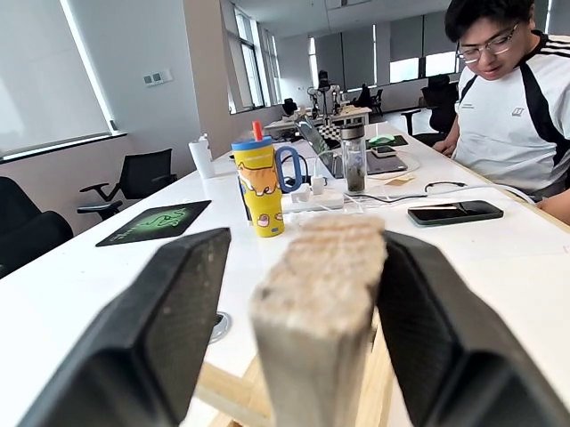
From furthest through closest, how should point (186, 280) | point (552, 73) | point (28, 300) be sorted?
point (552, 73), point (28, 300), point (186, 280)

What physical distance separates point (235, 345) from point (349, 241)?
308 millimetres

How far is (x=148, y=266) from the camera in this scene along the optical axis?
0.227 feet

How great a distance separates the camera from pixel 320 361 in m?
0.06

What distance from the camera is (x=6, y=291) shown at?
0.57m

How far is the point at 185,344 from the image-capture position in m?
0.07

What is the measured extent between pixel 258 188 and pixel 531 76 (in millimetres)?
832

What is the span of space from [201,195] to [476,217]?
88.7 cm

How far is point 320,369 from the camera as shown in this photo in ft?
0.21

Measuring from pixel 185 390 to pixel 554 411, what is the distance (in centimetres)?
7.8

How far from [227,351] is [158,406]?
0.29m

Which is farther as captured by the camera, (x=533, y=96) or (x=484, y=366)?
(x=533, y=96)

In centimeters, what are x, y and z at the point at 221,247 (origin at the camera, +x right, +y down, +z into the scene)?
(-2.4, 0.7, 9.3)

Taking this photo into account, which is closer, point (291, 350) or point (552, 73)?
point (291, 350)

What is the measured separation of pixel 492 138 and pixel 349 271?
105.6 cm

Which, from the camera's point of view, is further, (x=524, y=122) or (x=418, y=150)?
(x=418, y=150)

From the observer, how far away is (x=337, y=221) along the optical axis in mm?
90

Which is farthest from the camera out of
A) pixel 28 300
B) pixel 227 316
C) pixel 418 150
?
pixel 418 150

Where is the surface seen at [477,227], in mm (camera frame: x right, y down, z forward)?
(346, 1, 502)

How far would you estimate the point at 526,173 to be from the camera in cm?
83.5

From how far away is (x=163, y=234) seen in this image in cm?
73.5

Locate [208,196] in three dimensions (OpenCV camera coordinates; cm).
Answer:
(-30.8, -11.5, 102.3)

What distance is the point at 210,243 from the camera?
8.5 cm
